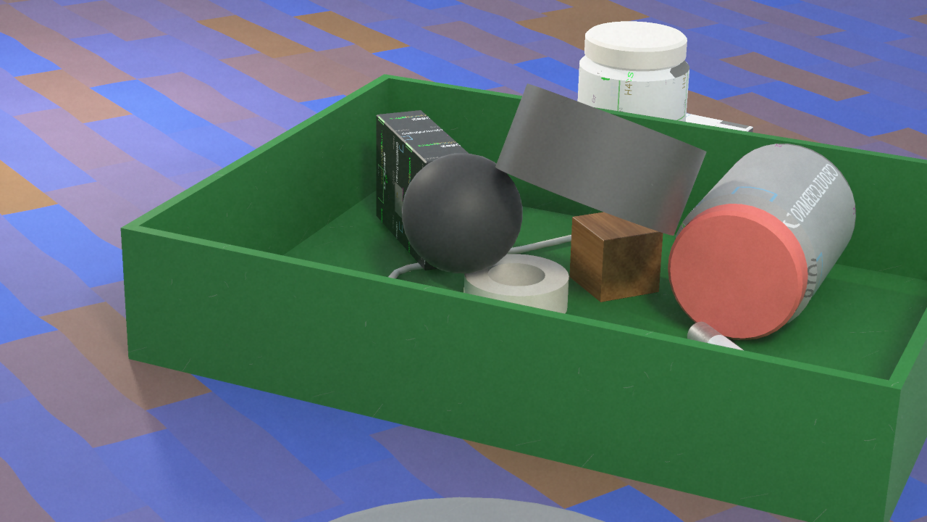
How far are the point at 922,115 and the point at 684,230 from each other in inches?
18.33

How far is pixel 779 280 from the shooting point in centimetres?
93.6

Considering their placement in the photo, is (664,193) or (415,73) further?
(415,73)

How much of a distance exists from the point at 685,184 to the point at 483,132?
0.236 m

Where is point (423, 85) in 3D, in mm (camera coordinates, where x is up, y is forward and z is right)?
(113, 1145, -26)

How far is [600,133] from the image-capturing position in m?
0.904

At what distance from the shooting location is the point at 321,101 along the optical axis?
134.7 cm

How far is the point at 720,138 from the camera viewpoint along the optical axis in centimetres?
107.2

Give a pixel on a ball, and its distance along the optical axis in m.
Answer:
[462, 213], 0.948 m

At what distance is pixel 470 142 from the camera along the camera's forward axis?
3.759 feet

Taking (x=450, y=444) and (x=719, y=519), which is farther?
(x=450, y=444)

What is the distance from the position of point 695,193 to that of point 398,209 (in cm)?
18.4

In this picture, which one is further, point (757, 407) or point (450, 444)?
point (450, 444)

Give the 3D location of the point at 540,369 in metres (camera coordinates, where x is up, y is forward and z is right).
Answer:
(-0.051, 0.834, 0.036)

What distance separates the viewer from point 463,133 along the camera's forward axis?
1.146 meters

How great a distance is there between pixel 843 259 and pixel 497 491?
0.342 m

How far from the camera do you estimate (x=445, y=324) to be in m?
0.847

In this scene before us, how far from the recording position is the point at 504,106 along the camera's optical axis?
1.126 meters
